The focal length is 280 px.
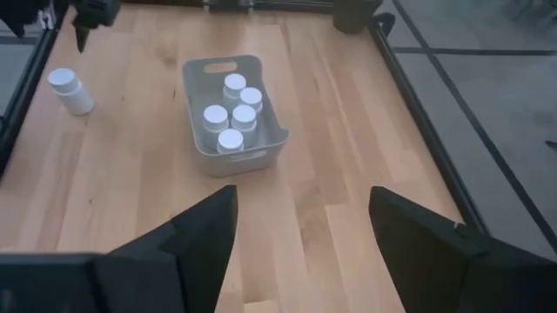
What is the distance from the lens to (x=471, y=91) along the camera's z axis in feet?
6.787

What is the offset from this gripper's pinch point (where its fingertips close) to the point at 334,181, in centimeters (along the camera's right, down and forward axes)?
(8.8, 2.5, 37.6)

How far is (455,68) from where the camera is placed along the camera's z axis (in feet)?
7.219

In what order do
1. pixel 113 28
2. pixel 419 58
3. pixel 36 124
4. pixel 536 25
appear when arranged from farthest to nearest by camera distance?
1. pixel 536 25
2. pixel 419 58
3. pixel 113 28
4. pixel 36 124

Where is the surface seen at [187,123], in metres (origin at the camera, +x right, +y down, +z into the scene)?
(-0.159, -0.057, 0.501)

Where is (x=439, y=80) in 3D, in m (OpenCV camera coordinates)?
(1.204, -0.561, 2.083)

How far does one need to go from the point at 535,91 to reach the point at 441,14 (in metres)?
1.050

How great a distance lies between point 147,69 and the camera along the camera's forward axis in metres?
0.554

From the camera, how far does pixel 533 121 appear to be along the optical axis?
1.986 meters

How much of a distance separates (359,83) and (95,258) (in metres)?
0.646

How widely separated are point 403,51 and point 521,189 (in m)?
1.249

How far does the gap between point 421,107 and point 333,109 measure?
194 millimetres

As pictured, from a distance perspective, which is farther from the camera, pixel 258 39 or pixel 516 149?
pixel 516 149

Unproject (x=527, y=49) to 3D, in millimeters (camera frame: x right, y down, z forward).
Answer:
(2235, -952, 2495)

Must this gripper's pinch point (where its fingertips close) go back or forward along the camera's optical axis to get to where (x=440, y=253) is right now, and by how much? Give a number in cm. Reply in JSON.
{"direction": "back", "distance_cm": 4.2}

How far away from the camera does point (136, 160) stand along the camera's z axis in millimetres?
450

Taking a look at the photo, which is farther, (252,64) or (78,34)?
(252,64)

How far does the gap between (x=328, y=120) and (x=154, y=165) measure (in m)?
0.327

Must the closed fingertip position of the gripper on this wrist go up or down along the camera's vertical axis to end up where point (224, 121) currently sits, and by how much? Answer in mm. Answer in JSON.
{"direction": "up", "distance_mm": 72}

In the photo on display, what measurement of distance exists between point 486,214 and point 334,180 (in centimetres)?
148.8

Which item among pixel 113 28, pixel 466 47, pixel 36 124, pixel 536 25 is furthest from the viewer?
pixel 536 25

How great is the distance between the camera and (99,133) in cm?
46.5

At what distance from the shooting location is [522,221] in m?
1.529

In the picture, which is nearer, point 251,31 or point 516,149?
point 251,31

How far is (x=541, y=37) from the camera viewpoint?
2.629 metres

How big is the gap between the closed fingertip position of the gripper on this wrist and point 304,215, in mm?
345

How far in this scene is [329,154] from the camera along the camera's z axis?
51.3 cm
